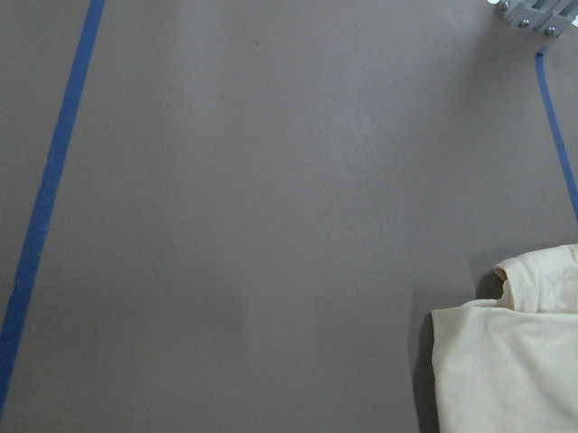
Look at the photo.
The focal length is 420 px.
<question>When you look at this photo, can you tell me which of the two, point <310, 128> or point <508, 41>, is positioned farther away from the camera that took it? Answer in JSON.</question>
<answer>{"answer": "point <508, 41>"}</answer>
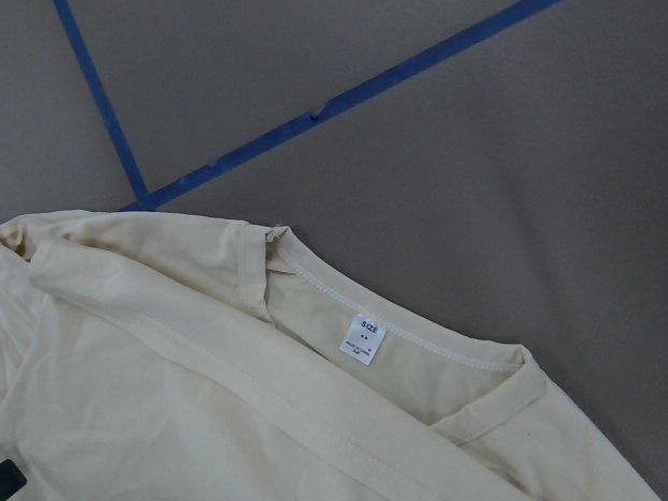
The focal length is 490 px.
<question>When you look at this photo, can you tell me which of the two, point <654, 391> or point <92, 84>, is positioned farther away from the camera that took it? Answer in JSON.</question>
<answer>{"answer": "point <92, 84>"}</answer>
